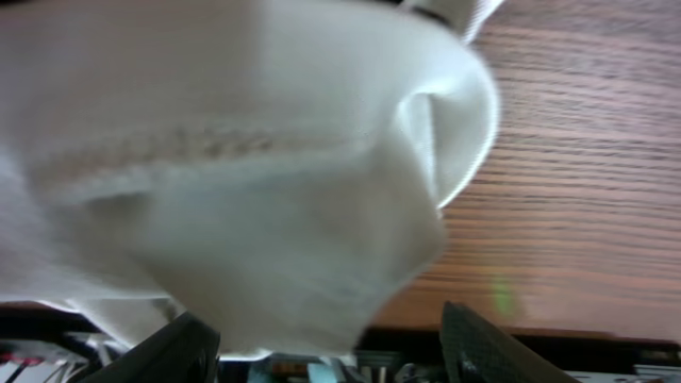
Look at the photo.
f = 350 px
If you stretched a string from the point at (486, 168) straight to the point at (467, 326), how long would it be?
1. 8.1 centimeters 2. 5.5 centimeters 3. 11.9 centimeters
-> 1.
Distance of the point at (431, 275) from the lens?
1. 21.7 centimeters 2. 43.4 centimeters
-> 1.
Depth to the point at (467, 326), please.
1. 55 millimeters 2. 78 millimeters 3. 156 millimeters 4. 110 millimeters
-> 2.
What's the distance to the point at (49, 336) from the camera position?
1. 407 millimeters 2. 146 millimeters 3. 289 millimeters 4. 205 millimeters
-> 3.
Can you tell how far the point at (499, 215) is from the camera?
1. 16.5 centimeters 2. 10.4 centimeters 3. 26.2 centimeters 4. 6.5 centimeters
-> 1.
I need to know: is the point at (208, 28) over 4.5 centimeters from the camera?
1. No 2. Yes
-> 2.
